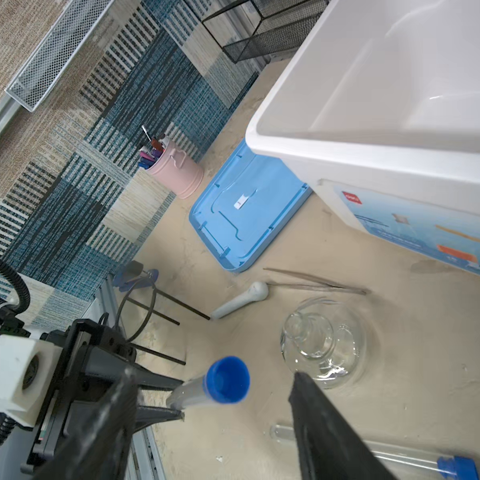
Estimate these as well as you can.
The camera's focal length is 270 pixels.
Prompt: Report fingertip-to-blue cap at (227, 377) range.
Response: 1.1 centimeters

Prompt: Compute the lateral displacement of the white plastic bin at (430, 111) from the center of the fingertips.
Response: right: 26.4 centimeters

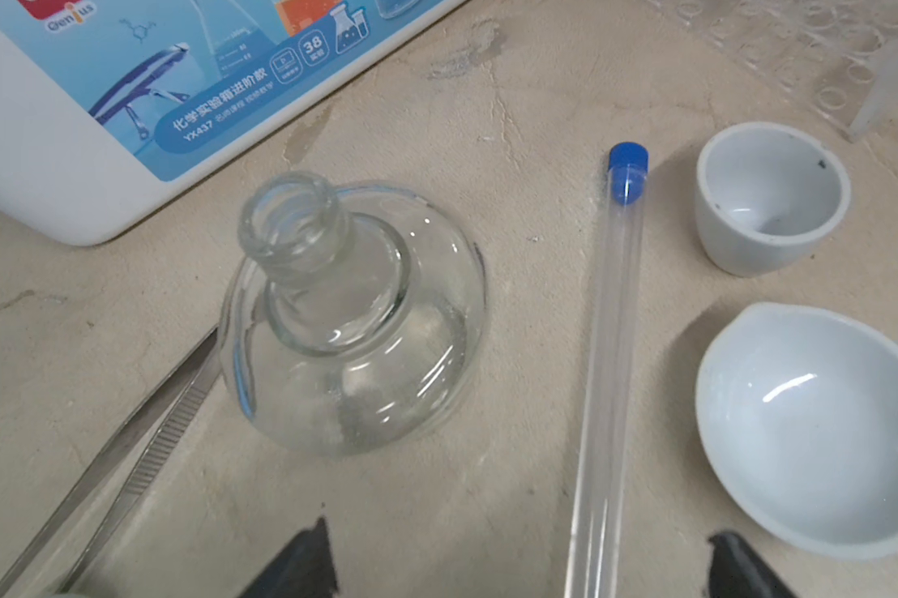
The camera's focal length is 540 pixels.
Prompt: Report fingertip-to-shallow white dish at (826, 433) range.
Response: 11.3 centimeters

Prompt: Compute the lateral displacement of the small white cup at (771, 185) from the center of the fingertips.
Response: right: 9.2 centimeters

